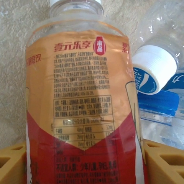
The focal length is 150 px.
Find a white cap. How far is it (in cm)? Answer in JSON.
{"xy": [154, 69], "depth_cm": 9.2}
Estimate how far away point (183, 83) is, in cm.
13.5
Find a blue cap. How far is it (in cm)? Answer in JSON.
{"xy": [158, 101], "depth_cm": 11.1}
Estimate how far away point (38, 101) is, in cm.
6.0
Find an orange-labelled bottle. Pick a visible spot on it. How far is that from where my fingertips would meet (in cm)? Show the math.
Where the fingertips would meet: at (83, 145), depth ~ 9.4 cm
Orange-labelled bottle: at (80, 95), depth ~ 5.6 cm
Ahead = object depth - fingertip depth = 5.6 - 9.4 = -3.8 cm
Right of the fingertips ~ -0.2 cm
Down from the fingertips ~ -3.2 cm
Straight-line distance = sqrt(ahead**2 + right**2 + down**2) = sqrt((-3.8)**2 + (-0.2)**2 + (-3.2)**2) = 5.0 cm
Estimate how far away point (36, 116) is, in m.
0.060
